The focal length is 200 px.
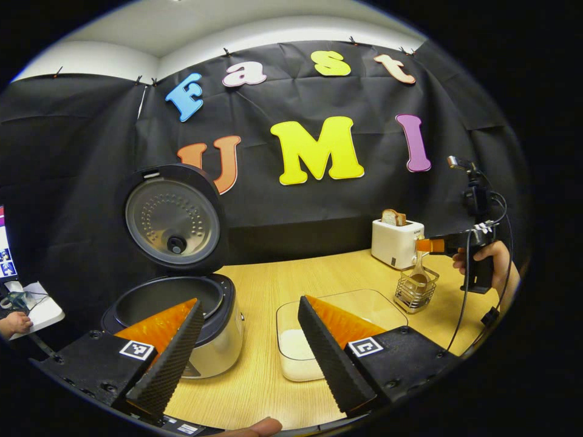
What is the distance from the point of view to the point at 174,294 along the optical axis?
0.304 metres

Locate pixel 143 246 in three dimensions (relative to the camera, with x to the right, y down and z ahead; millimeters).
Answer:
(-299, 66, 305)

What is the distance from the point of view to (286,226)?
29.73 inches

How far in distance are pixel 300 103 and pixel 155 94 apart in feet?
2.885

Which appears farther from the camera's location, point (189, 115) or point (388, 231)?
point (189, 115)

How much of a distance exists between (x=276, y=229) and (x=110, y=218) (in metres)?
0.800

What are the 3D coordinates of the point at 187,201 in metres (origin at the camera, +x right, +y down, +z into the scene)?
(-0.176, -0.035, 0.292)

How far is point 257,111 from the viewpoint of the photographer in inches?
27.43

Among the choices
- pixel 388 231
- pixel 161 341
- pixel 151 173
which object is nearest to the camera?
pixel 161 341

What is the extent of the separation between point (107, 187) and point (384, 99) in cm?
137.1

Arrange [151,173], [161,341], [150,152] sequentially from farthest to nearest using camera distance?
[150,152], [151,173], [161,341]

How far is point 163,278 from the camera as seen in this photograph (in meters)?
0.311

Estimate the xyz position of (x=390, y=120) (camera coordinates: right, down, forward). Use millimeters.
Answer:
(452, -463, 644)

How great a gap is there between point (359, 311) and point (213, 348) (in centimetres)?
32.1

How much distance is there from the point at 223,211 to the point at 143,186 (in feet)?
0.513

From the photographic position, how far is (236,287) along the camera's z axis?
56.3 cm

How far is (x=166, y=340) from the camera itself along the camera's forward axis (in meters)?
0.065

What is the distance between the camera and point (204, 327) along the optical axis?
18.8 centimetres

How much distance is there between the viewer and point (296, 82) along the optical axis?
65.7 centimetres

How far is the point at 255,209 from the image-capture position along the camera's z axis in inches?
29.51

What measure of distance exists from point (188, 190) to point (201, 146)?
0.601 metres

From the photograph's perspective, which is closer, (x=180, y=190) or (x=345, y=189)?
(x=180, y=190)
